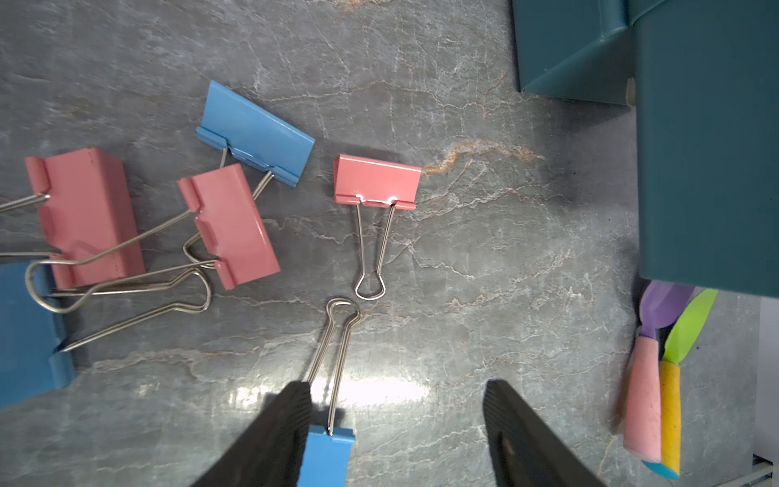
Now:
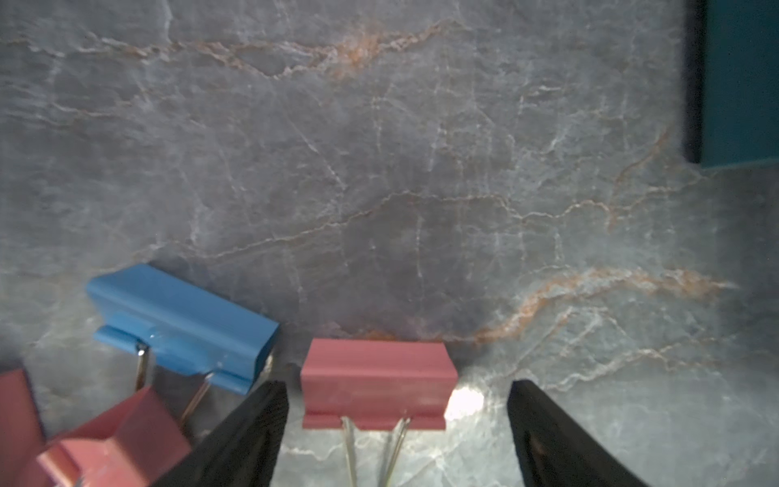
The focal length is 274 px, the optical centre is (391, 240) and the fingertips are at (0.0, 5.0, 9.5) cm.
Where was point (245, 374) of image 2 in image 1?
[295, 172]
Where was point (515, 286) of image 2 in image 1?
[443, 144]
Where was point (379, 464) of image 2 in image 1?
[375, 249]
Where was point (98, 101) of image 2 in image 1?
out of view
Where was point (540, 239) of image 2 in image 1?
[453, 119]
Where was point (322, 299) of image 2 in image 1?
[338, 137]
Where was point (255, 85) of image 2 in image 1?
[296, 3]
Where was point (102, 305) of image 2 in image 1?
[205, 110]
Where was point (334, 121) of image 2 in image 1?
[342, 33]
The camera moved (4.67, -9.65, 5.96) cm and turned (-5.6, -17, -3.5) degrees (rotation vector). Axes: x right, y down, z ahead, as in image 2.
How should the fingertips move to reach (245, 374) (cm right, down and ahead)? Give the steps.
In image 1: (295, 172)
Lens distortion: small
Corrected for the turn = (295, 172) rotated by (5.6, 17, 3.5) degrees = (383, 144)
Disparity in y = 144 - 374 = -230 px
Pixels from centre = 144 - 240 = -96 px
Depth = (focal length * move down - pixels from centre * move ahead) / disparity = (274 * (-9.65) - (-96) * 5.96) / (-230) = (-2644.1 - (-572.16)) / (-230) = -2071.94 / (-230) = 9.0 cm
Right of the camera: about -4.8 cm
Down from the camera: about 4.1 cm
From the fingertips = (right, down, depth) - fingertips = (-4.8, 4.1, 9.0) - (0.0, 5.0, 9.5) = (-4.8, -0.9, -0.5) cm
Would the fingertips close on that exact spot? maybe
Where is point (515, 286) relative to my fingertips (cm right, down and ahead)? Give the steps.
In image 1: (443, 144)
Lens distortion: small
Corrected for the turn = (443, 144) rotated by (5.6, 17, 3.5) degrees = (548, 106)
Disparity in y = 106 - 286 = -180 px
Pixels from centre = 106 - 240 = -134 px
Depth = (focal length * move down - pixels from centre * move ahead) / disparity = (274 * (-9.65) - (-134) * 5.96) / (-180) = (-2644.1 - (-798.64)) / (-180) = -1845.46 / (-180) = 10.3 cm
Right of the camera = (x - centre x) * depth / focal length = (515 - 391) * 10.3 / 274 = 4.7 cm
Down from the camera = (y - centre y) * depth / focal length = (286 - 240) * 10.3 / 274 = 1.7 cm
From the fingertips = (right, down, depth) - fingertips = (4.7, 1.7, 10.3) - (0.0, 5.0, 9.5) = (4.7, -3.3, 0.8) cm
Would the fingertips close on that exact spot? no
